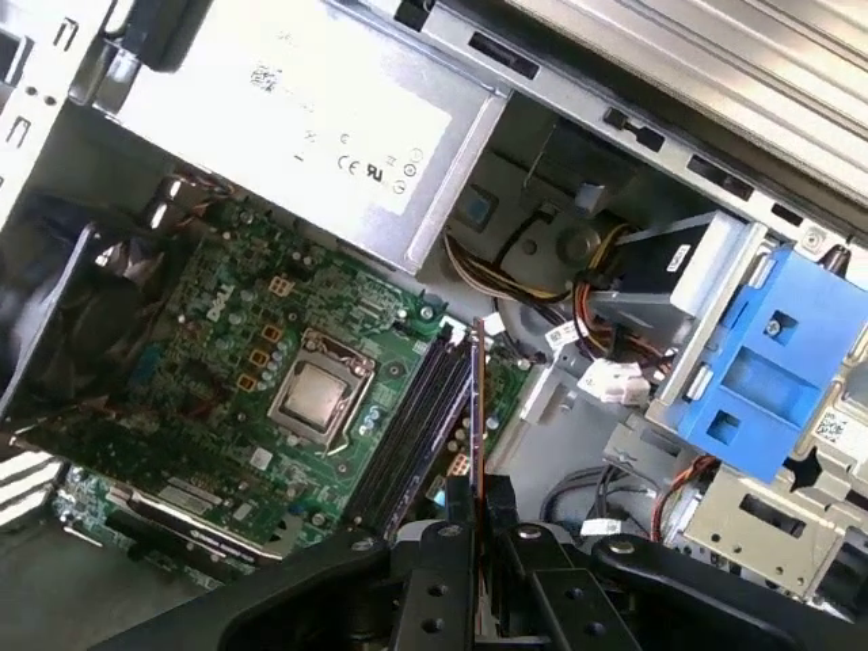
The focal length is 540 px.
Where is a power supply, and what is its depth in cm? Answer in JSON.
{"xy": [313, 110], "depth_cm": 20.3}
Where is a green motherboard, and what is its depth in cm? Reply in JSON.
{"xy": [205, 312], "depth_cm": 35.0}
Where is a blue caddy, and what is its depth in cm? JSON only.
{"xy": [766, 353], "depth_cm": 20.0}
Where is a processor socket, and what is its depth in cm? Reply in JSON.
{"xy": [319, 396], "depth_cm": 35.0}
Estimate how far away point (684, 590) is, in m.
0.09
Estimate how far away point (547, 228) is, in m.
0.36
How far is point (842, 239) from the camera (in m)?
0.20
